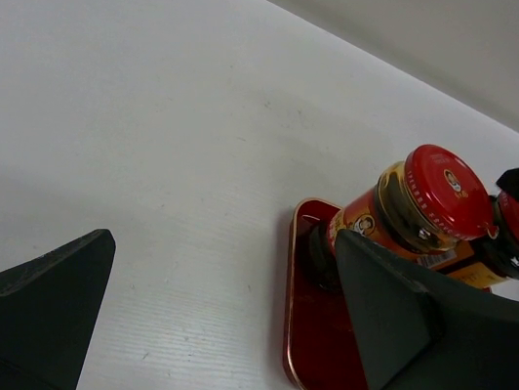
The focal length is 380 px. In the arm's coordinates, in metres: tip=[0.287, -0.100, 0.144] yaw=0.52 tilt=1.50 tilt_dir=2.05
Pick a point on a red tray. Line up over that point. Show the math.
Red tray: pixel (321, 354)
Spot straight below the gripper: (138, 326)
Error right in the image ≈ 0.139 m
Error up in the image ≈ -0.007 m
Image right, in the arm's axes = (cos(yaw), sin(yaw)) = (cos(0.52), sin(0.52)) = (0.868, 0.497)
Image up, in the arm's axes = (-sin(yaw), cos(yaw)) = (-0.497, 0.868)
Move = error right × image right + error up × image up = 0.139 × (0.868, 0.497) + (-0.007) × (-0.497, 0.868) = (0.124, 0.063) m
New position = tip + move = (0.287, -0.100) + (0.124, 0.063) = (0.411, -0.037) m
Distance to move = √(0.124² + 0.063²) = 0.139 m
Lined up already (within 0.02 m)? 0.139 ≥ 0.02, so no
